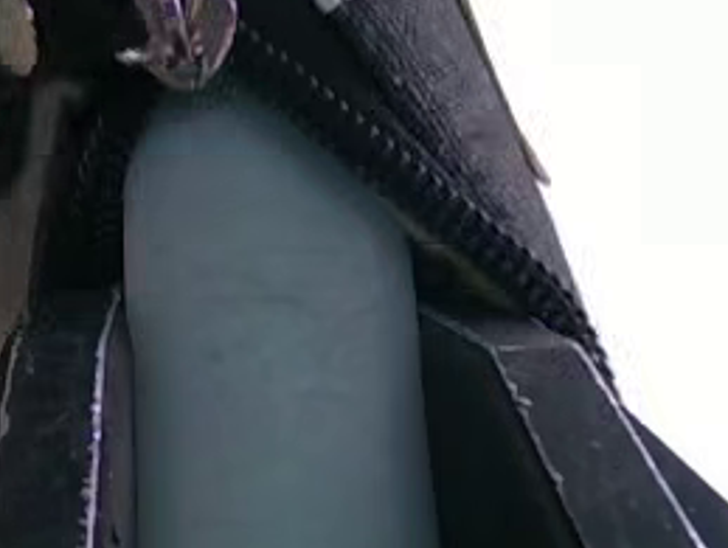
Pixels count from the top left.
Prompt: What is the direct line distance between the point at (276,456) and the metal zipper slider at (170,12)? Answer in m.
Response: ~0.037 metres

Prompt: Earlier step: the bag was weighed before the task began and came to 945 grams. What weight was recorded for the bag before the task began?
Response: The bag weighed 945 grams.

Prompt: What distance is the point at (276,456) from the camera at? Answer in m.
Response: ~0.081 metres

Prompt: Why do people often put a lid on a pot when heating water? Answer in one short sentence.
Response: A lid keeps heat in, so the water boils sooner.

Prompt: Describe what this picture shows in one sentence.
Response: A close-up view shows a wide grey-green strip between two dark gripper fingers, with a shiny metal piece and a row of black teeth on dark textured material behind it.

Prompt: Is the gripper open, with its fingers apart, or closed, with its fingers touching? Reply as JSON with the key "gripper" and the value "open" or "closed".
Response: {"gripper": "open"}

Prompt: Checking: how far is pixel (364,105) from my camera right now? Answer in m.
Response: ~0.089 metres

